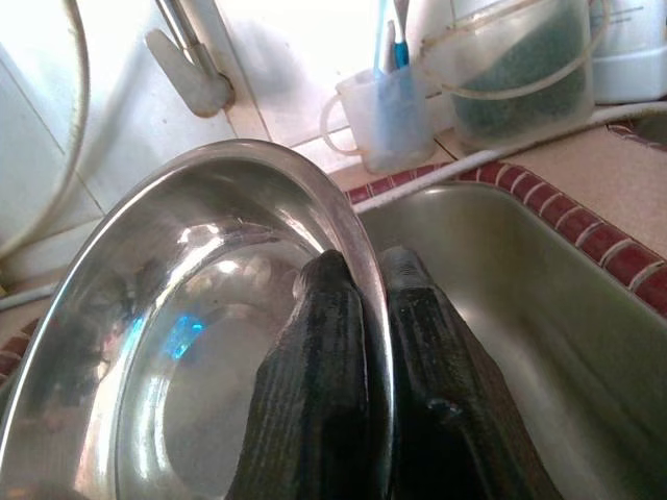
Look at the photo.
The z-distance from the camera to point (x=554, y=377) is 28 cm.
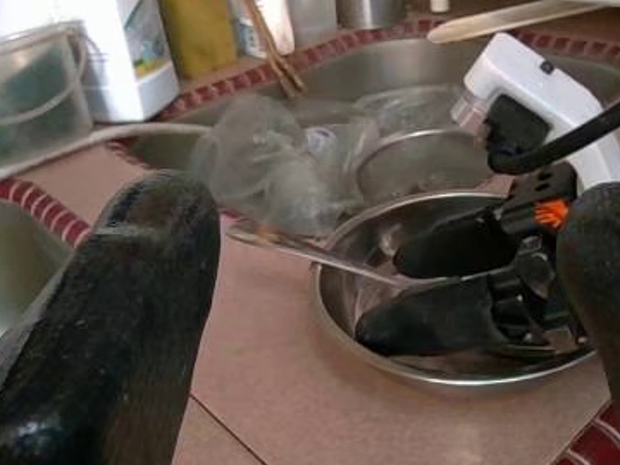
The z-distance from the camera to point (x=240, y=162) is 64 cm.
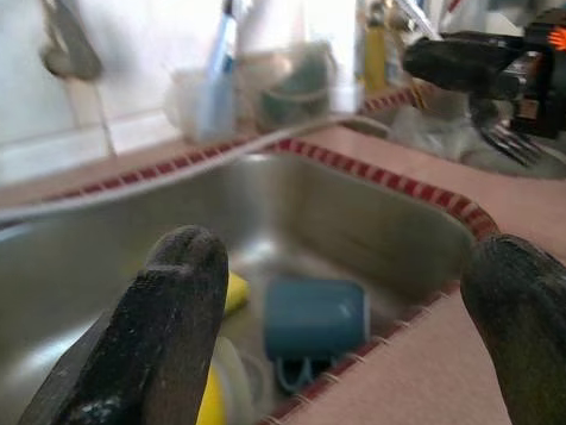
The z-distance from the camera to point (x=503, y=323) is 8 cm.
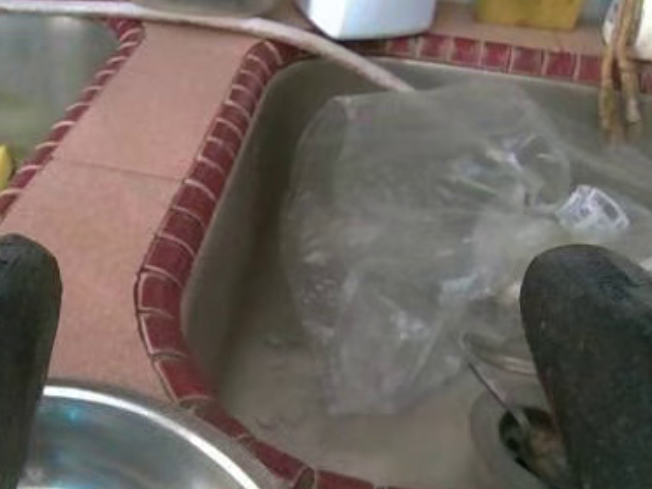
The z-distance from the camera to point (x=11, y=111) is 49 cm.
